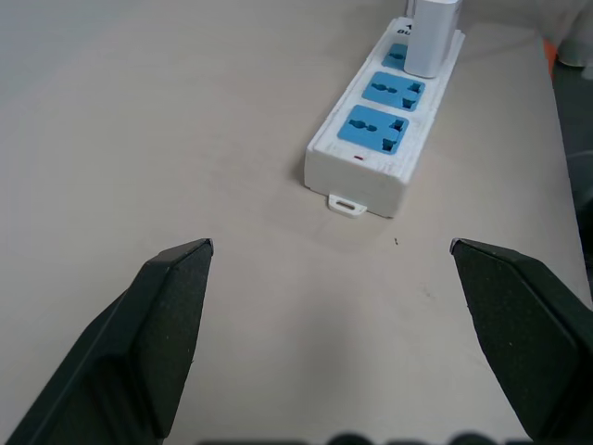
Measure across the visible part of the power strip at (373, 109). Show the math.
Real size ≈ 5.5 cm
Endpoints: (342, 96), (427, 134)
Size in the image = √((427 − 342)² + (134 − 96)²) = 93 px
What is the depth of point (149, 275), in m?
0.07
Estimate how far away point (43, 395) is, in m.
0.05
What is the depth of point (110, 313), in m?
0.07
